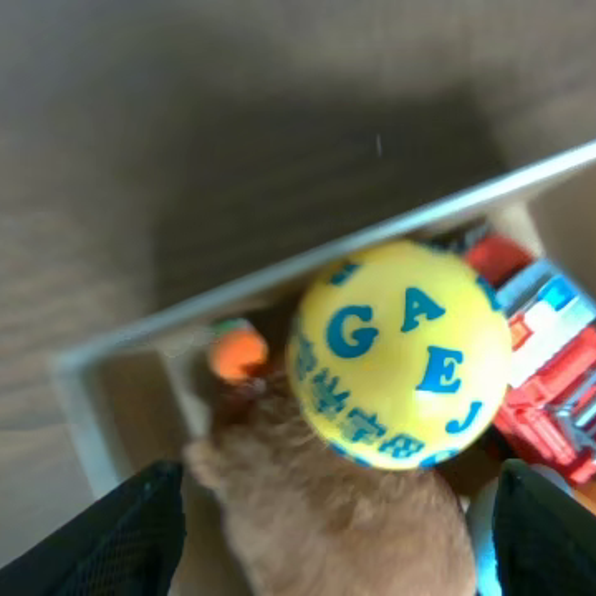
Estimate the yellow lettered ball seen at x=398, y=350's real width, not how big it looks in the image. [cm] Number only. 6.5
